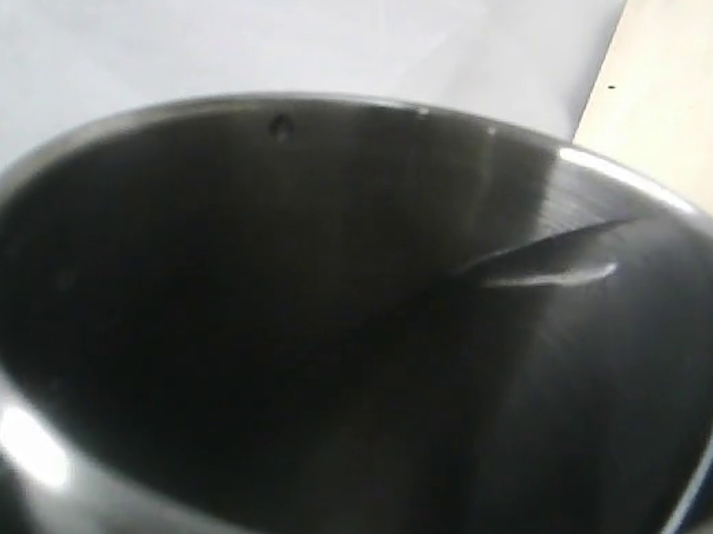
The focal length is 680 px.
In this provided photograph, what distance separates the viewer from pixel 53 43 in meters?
0.356

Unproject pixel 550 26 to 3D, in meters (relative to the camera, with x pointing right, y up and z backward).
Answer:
(0.166, 0.205, -0.576)

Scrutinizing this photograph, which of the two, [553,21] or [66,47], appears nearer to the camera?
[66,47]

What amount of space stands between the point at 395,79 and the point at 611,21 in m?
0.272

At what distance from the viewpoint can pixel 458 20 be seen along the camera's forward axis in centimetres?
51.7

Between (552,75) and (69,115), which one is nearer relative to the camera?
(69,115)

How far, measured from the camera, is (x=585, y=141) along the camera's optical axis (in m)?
0.543

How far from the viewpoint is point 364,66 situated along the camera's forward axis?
1.519 ft

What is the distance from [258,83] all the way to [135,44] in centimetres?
7.4

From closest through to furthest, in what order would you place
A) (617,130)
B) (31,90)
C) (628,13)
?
(31,90), (617,130), (628,13)

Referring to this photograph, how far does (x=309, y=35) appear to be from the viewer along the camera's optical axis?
0.442 meters

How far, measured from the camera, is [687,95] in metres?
0.478

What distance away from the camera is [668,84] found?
0.503 m

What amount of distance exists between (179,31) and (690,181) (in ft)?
1.061

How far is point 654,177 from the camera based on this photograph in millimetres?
453

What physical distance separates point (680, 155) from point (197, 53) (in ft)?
1.031

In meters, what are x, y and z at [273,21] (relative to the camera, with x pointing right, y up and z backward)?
(-0.053, 0.156, -0.429)

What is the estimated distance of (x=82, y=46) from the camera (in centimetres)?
36.4

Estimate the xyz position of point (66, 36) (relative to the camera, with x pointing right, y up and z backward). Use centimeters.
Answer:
(-15.3, 12.2, -36.0)

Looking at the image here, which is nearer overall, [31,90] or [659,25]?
[31,90]

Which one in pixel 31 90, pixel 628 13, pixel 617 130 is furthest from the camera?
pixel 628 13

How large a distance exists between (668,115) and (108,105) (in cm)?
37.4

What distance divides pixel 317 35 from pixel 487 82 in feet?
0.493
